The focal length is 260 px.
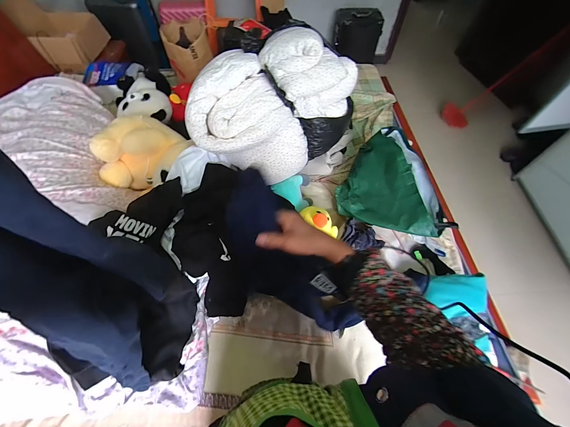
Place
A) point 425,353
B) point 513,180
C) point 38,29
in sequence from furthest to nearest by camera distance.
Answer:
1. point 513,180
2. point 38,29
3. point 425,353

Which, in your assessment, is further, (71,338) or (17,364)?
(17,364)

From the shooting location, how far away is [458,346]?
323 millimetres

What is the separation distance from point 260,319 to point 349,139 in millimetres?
842

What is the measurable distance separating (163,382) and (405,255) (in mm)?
869

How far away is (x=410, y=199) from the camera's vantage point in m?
0.884

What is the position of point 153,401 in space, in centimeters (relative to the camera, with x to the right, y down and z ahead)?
(-34.8, 49.8, 68.6)

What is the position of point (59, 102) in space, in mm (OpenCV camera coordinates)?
(-872, -430, 1001)

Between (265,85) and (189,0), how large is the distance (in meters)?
1.617

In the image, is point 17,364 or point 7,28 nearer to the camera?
point 17,364

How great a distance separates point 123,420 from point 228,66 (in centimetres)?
102.8

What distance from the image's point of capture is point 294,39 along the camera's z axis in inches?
29.77

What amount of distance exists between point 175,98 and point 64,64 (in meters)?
0.889

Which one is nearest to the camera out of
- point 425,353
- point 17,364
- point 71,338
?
point 425,353

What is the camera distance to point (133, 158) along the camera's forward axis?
3.118 ft

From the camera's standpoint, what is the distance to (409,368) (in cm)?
34.2

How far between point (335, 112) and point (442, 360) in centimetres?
76.4

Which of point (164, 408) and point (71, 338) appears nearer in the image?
point (71, 338)

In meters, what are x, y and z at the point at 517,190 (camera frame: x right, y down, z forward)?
(1.577, -0.159, 1.762)

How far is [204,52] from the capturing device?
1202mm

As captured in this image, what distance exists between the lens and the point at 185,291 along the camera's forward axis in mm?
819

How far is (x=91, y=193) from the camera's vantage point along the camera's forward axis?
819mm

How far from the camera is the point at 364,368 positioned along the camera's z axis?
0.758 m
